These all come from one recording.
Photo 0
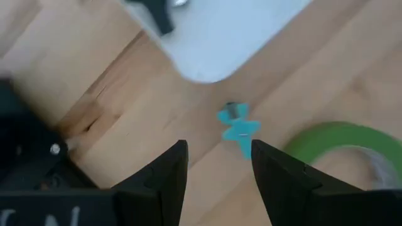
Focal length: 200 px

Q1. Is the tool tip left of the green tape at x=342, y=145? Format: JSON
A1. {"answer": true}

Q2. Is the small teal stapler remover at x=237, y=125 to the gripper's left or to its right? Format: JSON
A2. {"answer": "right"}

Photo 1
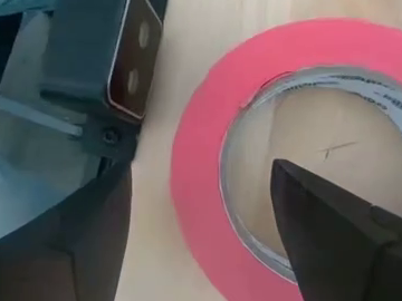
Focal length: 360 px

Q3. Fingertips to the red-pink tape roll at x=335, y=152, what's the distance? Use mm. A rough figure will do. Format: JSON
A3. {"answer_mm": 69}

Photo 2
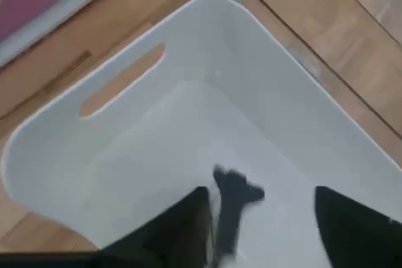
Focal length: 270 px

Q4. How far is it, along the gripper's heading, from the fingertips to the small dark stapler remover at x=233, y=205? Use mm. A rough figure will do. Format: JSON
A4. {"answer_mm": 80}

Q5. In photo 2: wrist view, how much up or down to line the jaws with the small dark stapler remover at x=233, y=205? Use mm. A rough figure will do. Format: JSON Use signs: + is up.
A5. {"up_mm": -50}

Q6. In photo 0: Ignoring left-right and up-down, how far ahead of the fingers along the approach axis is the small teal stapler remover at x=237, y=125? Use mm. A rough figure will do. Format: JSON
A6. {"answer_mm": 95}

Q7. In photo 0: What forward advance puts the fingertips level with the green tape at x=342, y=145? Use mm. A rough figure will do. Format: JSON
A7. {"answer_mm": 71}

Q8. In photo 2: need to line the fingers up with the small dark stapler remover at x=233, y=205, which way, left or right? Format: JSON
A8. {"answer": "left"}

